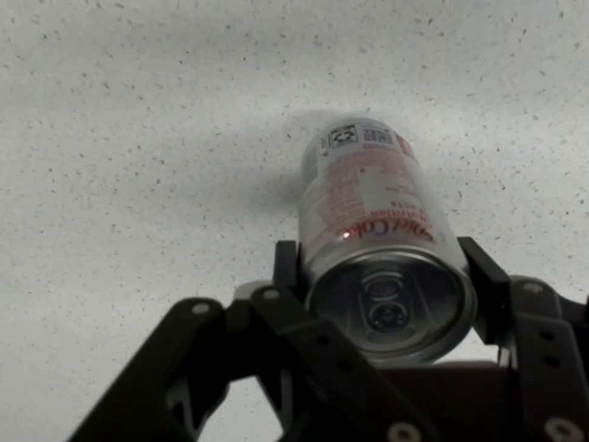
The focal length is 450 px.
Query: Give a pixel on the can, and its distance along the optical axis in cm.
Result: (377, 202), 15.0 cm
Query: please estimate depth for the spot at (118, 226)
Result: 30.1 cm
Query: Tell me which of the spot at (34, 360) and the spot at (575, 99) is more distant from the lens.
Result: The spot at (34, 360)
